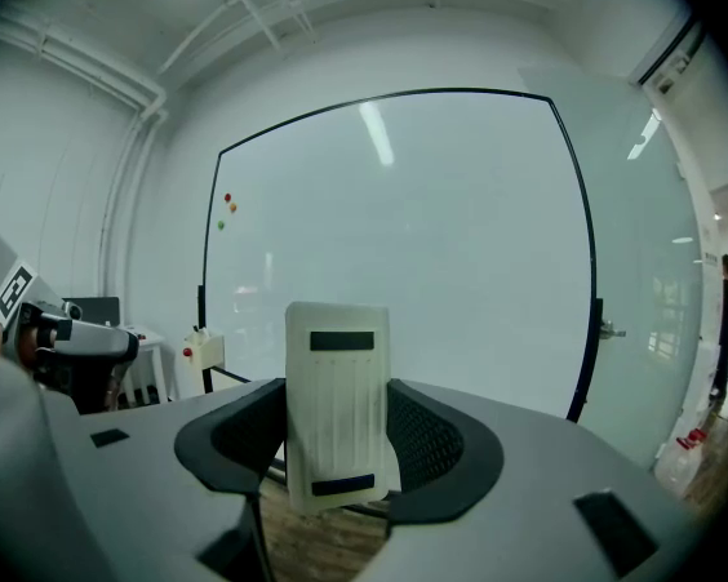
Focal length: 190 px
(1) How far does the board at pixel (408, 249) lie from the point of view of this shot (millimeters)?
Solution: 426 mm
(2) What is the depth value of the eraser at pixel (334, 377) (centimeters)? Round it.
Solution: 9 cm
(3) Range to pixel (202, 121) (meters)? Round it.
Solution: 0.86 m
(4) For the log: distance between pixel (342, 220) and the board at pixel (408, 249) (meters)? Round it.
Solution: 0.18 m
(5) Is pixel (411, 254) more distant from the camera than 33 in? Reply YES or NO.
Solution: NO
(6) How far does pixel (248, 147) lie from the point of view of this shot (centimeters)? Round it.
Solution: 54 cm
